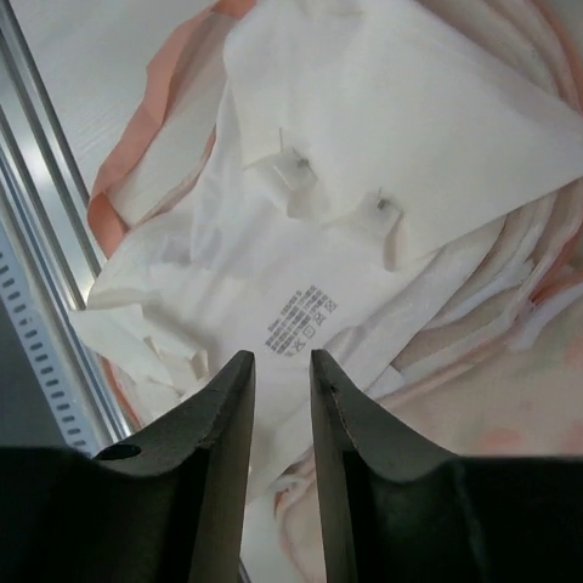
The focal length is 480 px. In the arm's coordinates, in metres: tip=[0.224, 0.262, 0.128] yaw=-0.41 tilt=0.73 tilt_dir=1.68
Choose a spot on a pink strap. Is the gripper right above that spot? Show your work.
Pink strap: at (153, 109)
Spot straight below the gripper: (355, 298)
Error right in the image ≈ -0.138 m
Error up in the image ≈ 0.093 m
Image right, in the arm's axes = (cos(yaw), sin(yaw)) = (cos(-0.41), sin(-0.41)) = (0.917, -0.399)
Image up, in the arm's axes = (-sin(yaw), cos(yaw)) = (0.399, 0.917)
Move = error right × image right + error up × image up = -0.138 × (0.917, -0.399) + 0.093 × (0.399, 0.917) = (-0.089, 0.140) m
Target = tip + move = (0.224, 0.262) + (-0.089, 0.140) = (0.135, 0.402) m
Distance to move = √((-0.089)² + 0.140²) = 0.166 m
Lined up (within 0.02 m)? 0.166 ≥ 0.02, so no
